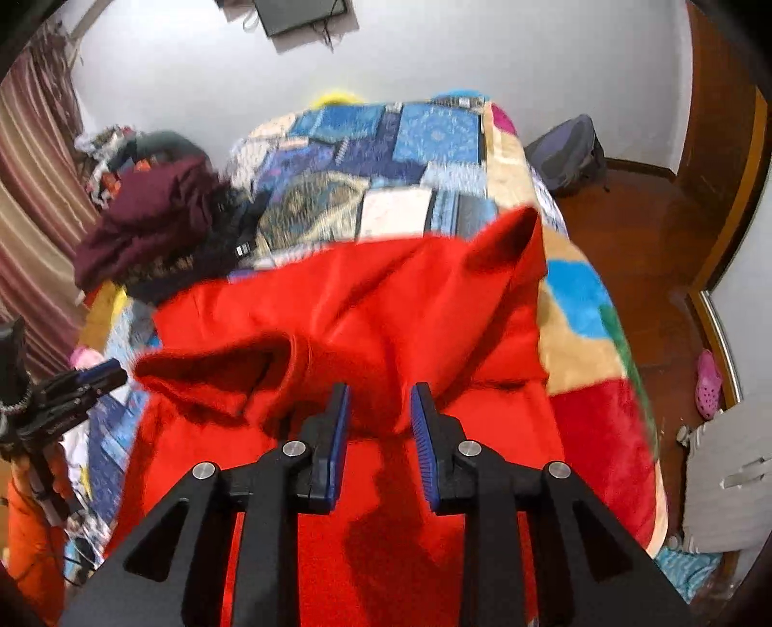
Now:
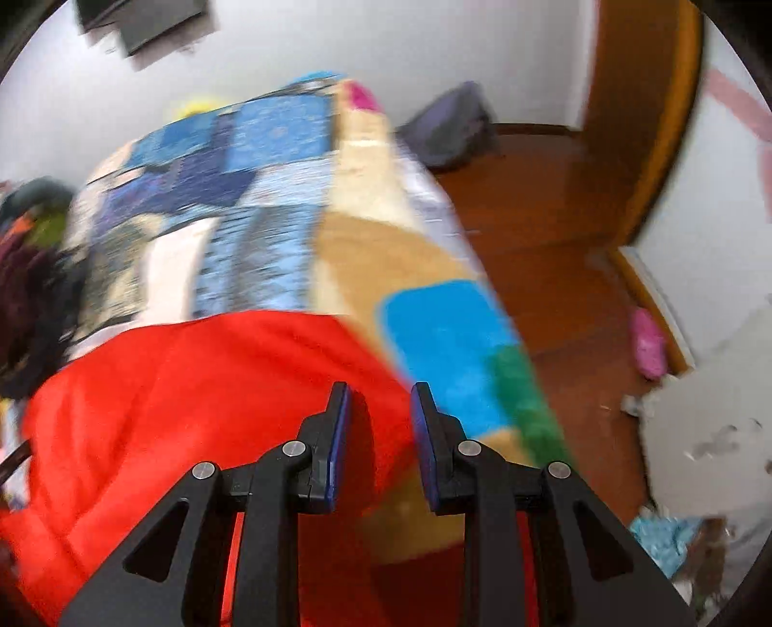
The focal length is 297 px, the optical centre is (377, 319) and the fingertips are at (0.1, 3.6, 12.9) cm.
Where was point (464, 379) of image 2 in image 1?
[588, 311]
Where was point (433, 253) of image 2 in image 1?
[562, 243]
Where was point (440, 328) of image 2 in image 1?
[573, 283]
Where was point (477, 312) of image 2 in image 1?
[592, 281]
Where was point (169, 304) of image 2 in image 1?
[401, 234]
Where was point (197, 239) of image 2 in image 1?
[423, 198]
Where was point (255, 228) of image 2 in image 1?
[459, 202]
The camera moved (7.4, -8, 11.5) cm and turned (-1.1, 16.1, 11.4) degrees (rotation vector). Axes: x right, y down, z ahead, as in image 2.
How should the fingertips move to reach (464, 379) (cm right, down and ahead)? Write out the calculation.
In image 1: (588, 311)
Lens distortion: too large to triangulate
Estimated depth ≈ 16.3 cm
Right of the camera ≈ 5.0 cm
Down from the camera ≈ 3.5 cm
Offset = (right, down, depth) − fingertips = (5.0, 3.5, 16.3) − (0.1, 3.6, 12.9) = (4.9, -0.1, 3.4) cm
Would the fingertips close on that exact spot? no
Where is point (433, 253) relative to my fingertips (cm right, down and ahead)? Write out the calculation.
In image 1: (562, 243)
Lens distortion: too large to triangulate
Estimated depth ≈ 23.3 cm
Right of the camera ≈ 4.5 cm
Down from the camera ≈ -5.3 cm
Offset = (right, down, depth) − fingertips = (4.5, -5.3, 23.3) − (0.1, 3.6, 12.9) = (4.4, -8.9, 10.4) cm
Would the fingertips close on that exact spot? no
